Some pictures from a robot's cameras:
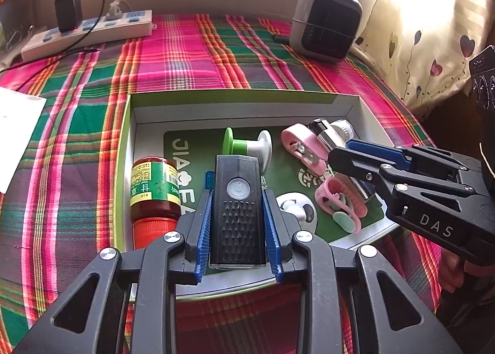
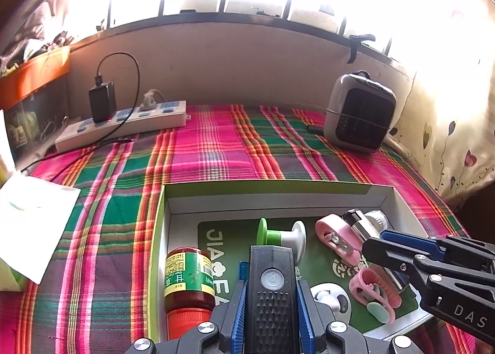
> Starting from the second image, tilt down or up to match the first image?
down
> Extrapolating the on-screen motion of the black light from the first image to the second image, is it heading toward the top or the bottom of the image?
the bottom
